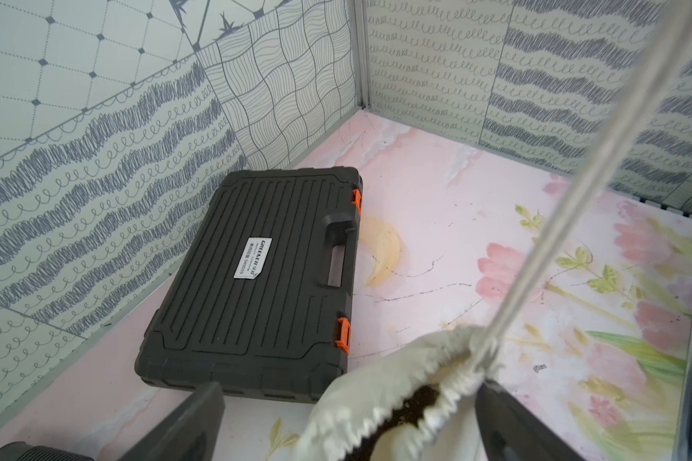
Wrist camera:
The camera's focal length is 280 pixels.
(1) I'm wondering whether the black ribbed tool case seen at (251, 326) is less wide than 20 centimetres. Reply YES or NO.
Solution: NO
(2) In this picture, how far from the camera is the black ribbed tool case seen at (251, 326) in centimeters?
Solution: About 36.2 centimetres
